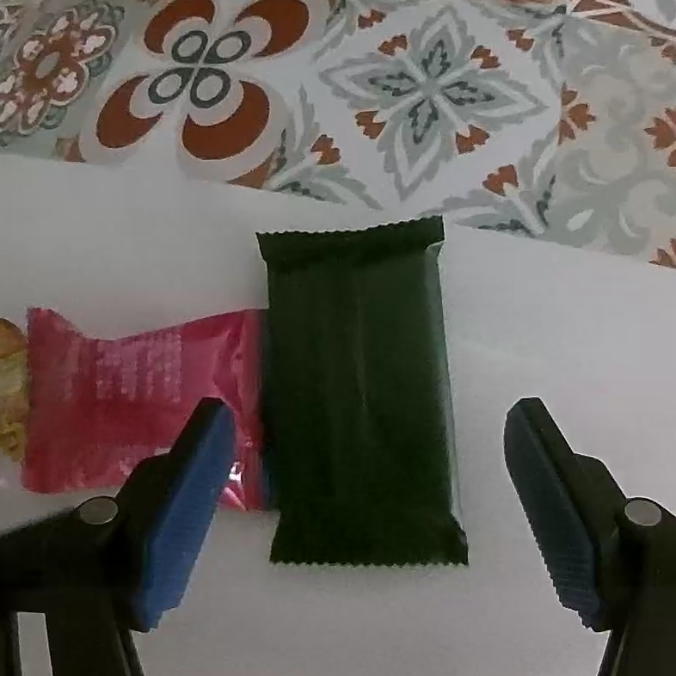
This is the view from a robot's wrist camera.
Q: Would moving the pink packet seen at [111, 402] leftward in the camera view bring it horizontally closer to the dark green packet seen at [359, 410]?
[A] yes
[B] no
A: B
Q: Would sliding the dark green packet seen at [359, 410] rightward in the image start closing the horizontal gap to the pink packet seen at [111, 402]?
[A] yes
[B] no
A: B
